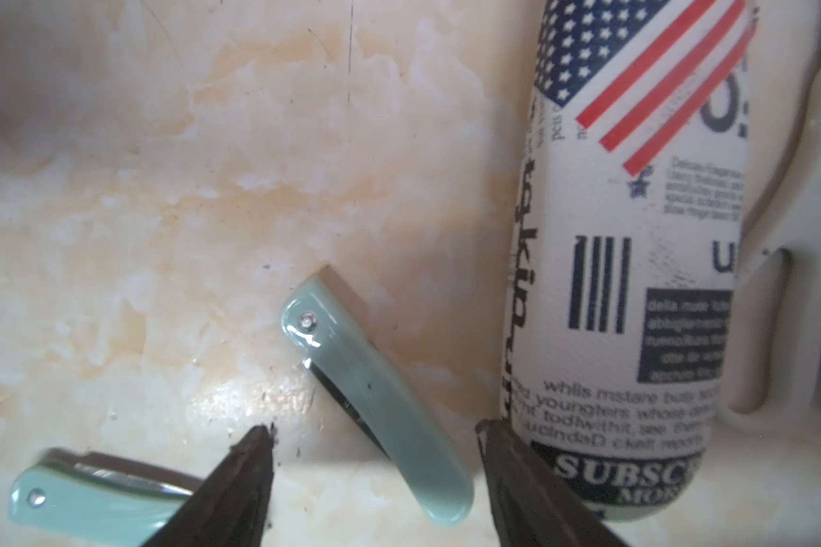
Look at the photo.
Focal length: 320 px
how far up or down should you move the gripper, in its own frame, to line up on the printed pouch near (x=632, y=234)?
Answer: Move 2.3in up.
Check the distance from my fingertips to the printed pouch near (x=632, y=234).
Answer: Close to 3.6in.
